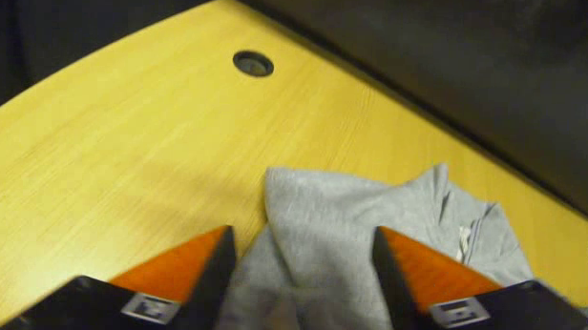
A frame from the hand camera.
| closest to lens, the grey garment seen at (330, 287) or the point at (504, 141) | the grey garment seen at (330, 287) |
| camera range to the point at (318, 242) | 0.217m |
| direct distance the grey garment seen at (330, 287)–the point at (441, 68) | 0.310m |
| range to the point at (366, 212) | 0.250m |
